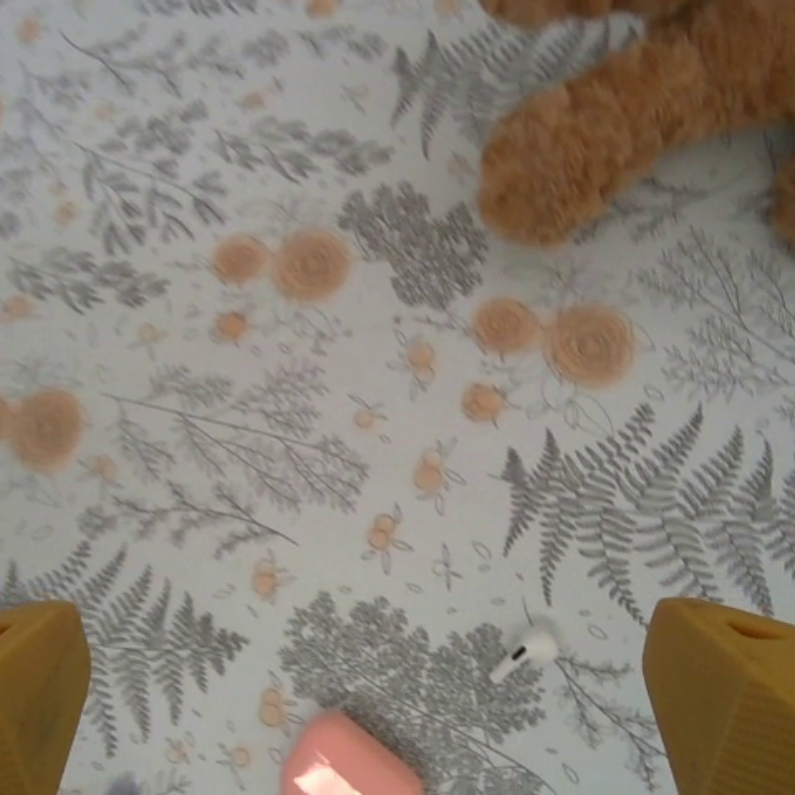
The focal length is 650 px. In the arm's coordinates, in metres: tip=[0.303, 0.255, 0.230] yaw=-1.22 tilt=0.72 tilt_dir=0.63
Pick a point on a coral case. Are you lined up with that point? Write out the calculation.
Coral case: at (345, 766)
Spot straight below the gripper: (475, 573)
Gap right in the image ≈ -0.057 m
Gap up in the image ≈ -0.079 m
Image right, in the arm's axes = (cos(yaw), sin(yaw)) = (cos(-1.22), sin(-1.22)) = (0.344, -0.939)
Image up, in the arm's axes = (-sin(yaw), cos(yaw)) = (0.939, 0.344)
Move = gap right * image right + gap up * image up = -0.057 * (0.344, -0.939) + (-0.079) * (0.939, 0.344) = (-0.094, 0.026) m
Goal = tip + move = (0.303, 0.255) + (-0.094, 0.026) = (0.209, 0.281) m
Length of the move = sqrt((-0.094)^2 + 0.026^2) = 0.098 m
Lined up (within 0.02 m)? 0.098 >= 0.02, so no
